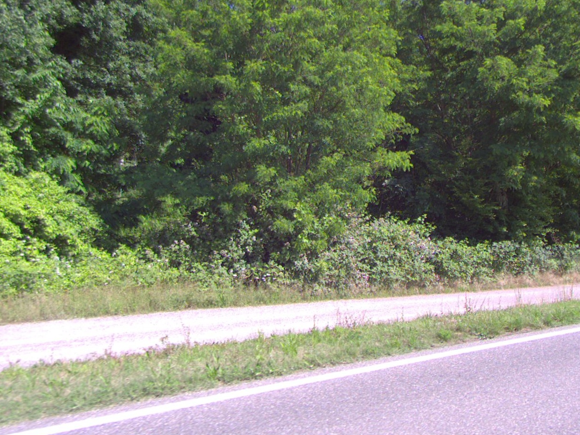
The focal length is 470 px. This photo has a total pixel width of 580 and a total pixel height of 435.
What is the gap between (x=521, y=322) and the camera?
672 cm

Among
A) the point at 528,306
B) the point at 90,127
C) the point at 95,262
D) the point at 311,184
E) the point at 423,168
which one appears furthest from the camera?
the point at 423,168

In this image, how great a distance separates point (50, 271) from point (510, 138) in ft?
48.3

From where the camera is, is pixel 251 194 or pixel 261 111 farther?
pixel 251 194

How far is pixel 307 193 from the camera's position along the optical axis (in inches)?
522

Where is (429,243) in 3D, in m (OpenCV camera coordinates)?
(4.47, 0.79, 15.05)

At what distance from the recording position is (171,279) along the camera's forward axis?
1179 cm

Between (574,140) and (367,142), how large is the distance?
30.9 ft

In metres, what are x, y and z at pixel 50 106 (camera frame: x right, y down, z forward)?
(-6.87, -3.06, 13.26)

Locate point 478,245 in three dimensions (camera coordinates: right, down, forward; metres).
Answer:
(6.17, 0.90, 15.41)

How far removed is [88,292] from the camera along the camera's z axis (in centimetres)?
985

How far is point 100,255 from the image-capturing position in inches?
495

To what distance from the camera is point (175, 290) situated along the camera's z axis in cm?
1005

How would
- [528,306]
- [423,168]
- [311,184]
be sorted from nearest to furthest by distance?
[528,306] → [311,184] → [423,168]

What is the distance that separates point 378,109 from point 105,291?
8414 mm

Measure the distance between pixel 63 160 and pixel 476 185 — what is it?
1349 centimetres

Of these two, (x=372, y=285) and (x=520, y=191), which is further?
(x=520, y=191)

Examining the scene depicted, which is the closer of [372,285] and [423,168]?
[372,285]

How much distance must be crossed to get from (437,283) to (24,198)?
11.3 meters

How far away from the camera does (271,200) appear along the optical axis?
12413 mm

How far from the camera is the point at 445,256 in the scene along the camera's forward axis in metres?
14.4

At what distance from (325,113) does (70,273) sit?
791 centimetres

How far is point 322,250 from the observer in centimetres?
1208
